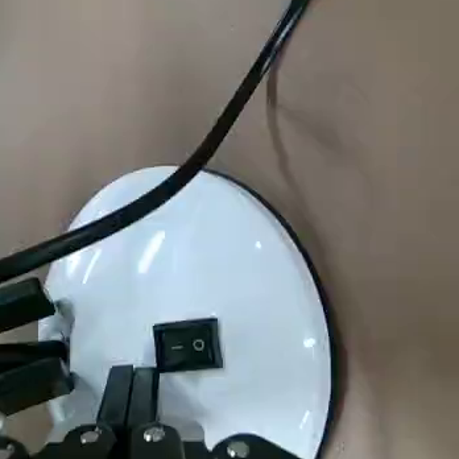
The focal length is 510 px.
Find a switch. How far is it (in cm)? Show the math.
Pixel: (189, 346)
Edges: (185, 320), (190, 370)
Span in pixels = sqrt((190 - 185)**2 + (370 - 320)**2) = 50 px
Real span ~ 1.7 cm
Distance = focal length * real span / span in pixels = 510 * 1.7 / 50 = 17.3 cm
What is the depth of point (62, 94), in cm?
26.3
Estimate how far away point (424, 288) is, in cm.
14.0
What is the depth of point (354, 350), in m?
0.151
